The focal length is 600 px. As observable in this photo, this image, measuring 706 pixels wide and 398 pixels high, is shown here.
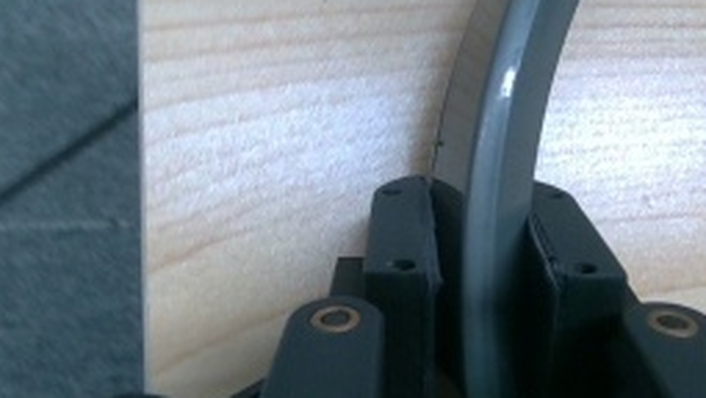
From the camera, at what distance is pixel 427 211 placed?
9.1cm

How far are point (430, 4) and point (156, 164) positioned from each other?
63mm

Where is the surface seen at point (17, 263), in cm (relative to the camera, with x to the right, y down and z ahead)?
(-37.2, 7.3, 70.9)

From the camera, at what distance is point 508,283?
0.082m

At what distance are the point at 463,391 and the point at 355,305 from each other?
20mm

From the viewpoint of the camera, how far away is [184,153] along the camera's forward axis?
11.4cm

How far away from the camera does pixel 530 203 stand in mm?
86

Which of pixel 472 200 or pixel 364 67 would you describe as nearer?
pixel 472 200

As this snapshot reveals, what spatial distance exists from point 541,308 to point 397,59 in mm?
64

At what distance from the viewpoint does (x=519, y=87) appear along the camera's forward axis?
0.083m

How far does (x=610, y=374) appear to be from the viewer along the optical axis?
0.073 m

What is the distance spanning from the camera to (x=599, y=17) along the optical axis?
0.417ft

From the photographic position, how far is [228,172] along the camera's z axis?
0.115m

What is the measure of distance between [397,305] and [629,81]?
0.083 metres

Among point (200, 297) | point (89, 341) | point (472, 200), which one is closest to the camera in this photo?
point (472, 200)

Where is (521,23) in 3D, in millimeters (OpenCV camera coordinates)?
(24, -25, 83)

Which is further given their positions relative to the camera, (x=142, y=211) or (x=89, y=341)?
(x=89, y=341)

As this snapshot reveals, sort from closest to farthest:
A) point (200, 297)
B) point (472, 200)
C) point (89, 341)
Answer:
point (472, 200) < point (200, 297) < point (89, 341)

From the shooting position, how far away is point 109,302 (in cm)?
71.0

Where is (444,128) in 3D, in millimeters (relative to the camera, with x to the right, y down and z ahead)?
(16, -13, 106)

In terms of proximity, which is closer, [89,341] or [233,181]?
[233,181]
